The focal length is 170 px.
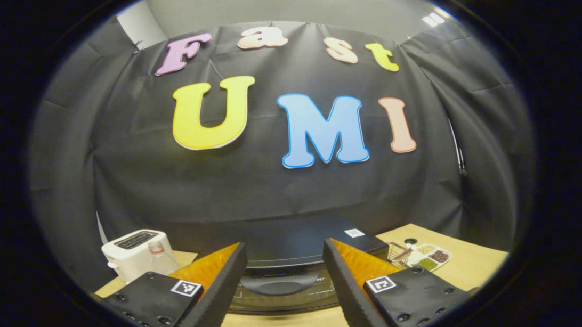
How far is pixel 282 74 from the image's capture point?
2.121ft

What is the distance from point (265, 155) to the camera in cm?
60.4

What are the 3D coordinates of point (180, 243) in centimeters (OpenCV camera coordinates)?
(-45.1, 37.7, 52.1)

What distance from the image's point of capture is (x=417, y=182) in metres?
0.709

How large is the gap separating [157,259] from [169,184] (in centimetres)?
33.6

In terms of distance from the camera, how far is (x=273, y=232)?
36.8 centimetres

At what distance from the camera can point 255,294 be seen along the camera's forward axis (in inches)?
7.49

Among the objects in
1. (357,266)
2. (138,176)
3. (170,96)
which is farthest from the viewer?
(170,96)

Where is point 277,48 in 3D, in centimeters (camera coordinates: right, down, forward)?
(-5.2, -64.5, 65.7)

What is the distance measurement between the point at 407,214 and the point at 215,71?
47.87 inches

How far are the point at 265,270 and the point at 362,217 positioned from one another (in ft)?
1.817

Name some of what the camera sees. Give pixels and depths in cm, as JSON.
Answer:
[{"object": "electric oven", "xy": [284, 271], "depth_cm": 21.3}]

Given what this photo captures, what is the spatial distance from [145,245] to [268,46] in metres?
1.030

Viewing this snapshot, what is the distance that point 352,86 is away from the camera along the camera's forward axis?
710mm

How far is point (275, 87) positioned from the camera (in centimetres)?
63.8

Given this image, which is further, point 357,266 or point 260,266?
point 260,266

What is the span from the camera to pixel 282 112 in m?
0.630

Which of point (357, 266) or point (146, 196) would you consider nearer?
point (357, 266)
